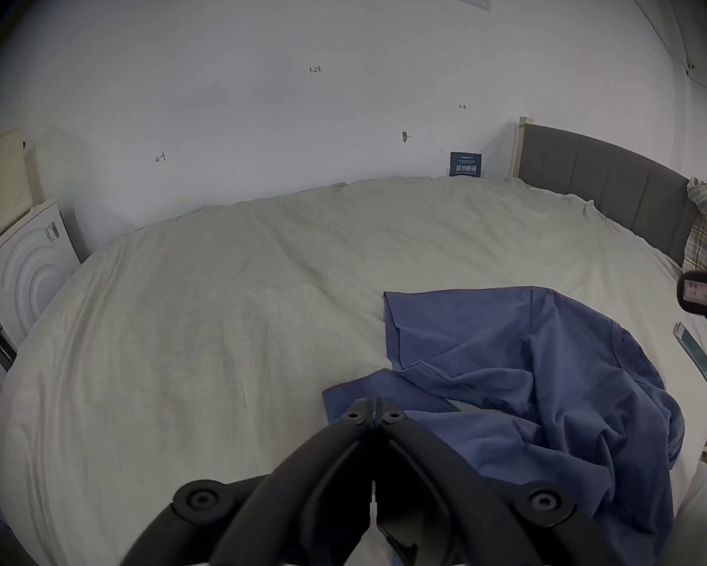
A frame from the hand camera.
Query: How far back from the lens is the point at (193, 202)? Use metres. Just the number.
Result: 0.825
Query: How far back from the lens is the point at (391, 251)? Use metres. Just the number.
Result: 0.411
Query: How far back from the lens is the point at (324, 377)? Use metres. Just the number.
Result: 0.224
Query: How far back from the lens is the point at (495, 336)? Use metres. Just the number.
Result: 0.235
Query: How far back from the lens is the point at (523, 237)? Use metres. Just the number.
Result: 0.440
Query: How far back from the lens is the point at (343, 295)? Use metres. Just the number.
Result: 0.322
Query: How far is the point at (410, 283) from me, looking through this camera? Use metres. Just the number.
Result: 0.339
Query: What's the spatial distance between the point at (324, 377) and the point at (523, 237)? Use metres. Just the number.
Result: 0.489
